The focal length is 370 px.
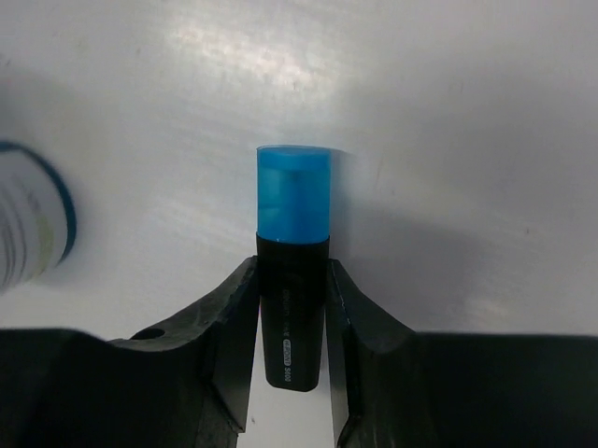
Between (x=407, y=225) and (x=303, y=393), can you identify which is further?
(x=303, y=393)

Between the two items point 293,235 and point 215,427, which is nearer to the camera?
point 215,427

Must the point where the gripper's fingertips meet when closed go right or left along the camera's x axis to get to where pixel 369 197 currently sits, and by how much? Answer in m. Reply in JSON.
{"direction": "right", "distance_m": 0.030}

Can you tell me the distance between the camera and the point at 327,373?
167 millimetres

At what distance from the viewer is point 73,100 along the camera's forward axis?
148 mm

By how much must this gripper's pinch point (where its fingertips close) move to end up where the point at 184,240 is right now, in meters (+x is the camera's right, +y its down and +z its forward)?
(-0.047, -0.011, 0.010)

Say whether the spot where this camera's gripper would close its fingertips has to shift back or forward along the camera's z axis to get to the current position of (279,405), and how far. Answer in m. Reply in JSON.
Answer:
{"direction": "forward", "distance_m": 0.028}

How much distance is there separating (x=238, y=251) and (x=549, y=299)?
0.411ft

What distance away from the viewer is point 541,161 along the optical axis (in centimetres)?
12.7

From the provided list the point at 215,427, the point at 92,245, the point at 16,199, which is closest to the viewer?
the point at 215,427

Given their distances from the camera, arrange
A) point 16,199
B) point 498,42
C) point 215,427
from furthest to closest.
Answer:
point 16,199
point 498,42
point 215,427

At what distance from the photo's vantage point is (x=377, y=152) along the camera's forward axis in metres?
0.135

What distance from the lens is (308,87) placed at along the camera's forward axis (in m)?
0.132

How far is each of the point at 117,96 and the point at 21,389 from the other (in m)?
0.140

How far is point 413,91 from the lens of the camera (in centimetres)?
12.7

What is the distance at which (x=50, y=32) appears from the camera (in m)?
0.141

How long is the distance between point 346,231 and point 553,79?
0.285 feet

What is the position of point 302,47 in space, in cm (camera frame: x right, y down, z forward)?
(-0.2, -6.1, 12.8)

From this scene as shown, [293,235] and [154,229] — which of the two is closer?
[293,235]

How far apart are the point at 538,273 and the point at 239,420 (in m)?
0.119

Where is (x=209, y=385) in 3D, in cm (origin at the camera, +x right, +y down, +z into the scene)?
(-1.8, 3.0, 6.7)

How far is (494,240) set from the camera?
0.137m

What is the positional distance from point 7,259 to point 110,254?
3.9 centimetres

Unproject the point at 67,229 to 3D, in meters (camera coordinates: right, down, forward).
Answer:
(-0.106, 0.003, 0.161)

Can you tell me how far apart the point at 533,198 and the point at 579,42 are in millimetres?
51

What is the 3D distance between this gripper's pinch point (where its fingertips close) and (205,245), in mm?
40

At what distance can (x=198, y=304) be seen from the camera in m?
0.097
